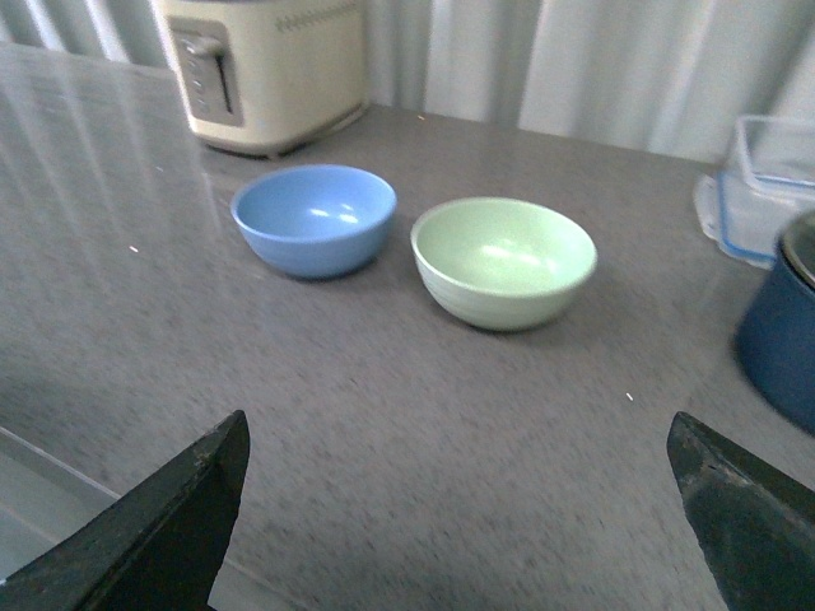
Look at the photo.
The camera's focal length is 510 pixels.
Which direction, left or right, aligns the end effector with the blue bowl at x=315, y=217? left
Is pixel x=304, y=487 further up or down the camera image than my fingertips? down
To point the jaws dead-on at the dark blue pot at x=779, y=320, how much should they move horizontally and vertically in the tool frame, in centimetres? right: 22.6 centimetres, then down: 9.4 centimetres
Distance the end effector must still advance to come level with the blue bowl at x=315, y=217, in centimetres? 38.6 centimetres
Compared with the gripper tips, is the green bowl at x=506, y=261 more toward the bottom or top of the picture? top
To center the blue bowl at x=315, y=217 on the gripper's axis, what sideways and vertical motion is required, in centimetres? left: 9.8 centimetres, then down: 9.4 centimetres
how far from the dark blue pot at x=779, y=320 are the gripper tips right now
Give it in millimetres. 314 millimetres
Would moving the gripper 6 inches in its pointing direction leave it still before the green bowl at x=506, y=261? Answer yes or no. yes
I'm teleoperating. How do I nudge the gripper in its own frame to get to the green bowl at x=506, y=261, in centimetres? right: 7.5 centimetres, then down: 11.1 centimetres, then forward: 32.3 centimetres
